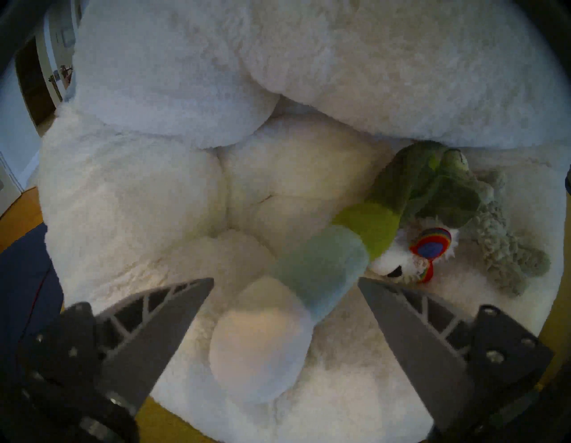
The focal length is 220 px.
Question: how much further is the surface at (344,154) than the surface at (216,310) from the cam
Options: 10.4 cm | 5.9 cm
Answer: 10.4 cm

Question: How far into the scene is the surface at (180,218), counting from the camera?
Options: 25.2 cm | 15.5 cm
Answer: 15.5 cm

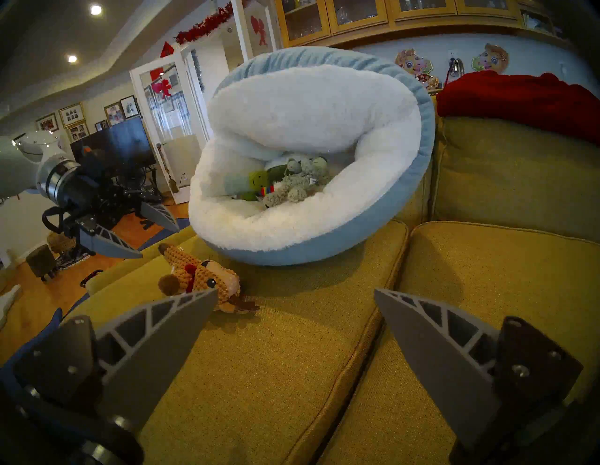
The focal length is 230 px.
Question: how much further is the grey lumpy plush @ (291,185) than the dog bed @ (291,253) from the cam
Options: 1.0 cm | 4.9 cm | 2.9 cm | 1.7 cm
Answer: 4.9 cm

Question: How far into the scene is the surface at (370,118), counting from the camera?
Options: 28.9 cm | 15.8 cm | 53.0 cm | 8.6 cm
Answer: 28.9 cm

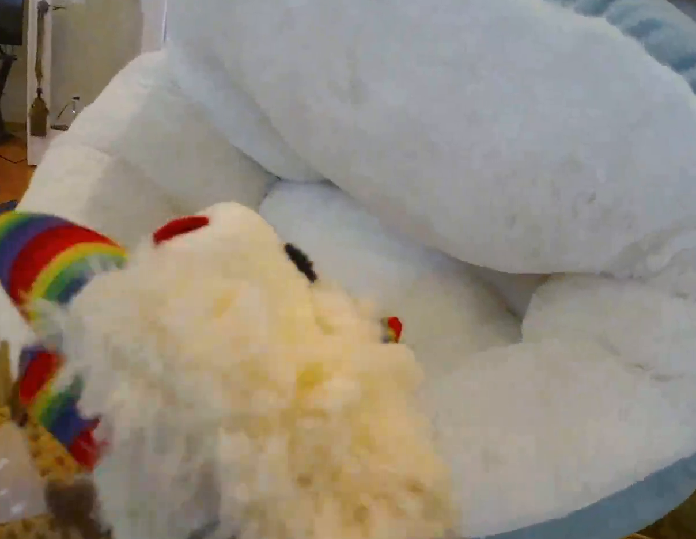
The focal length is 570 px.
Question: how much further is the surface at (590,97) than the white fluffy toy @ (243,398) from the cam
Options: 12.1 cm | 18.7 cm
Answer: 12.1 cm

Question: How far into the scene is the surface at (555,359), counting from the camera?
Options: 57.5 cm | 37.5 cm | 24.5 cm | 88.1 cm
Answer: 24.5 cm

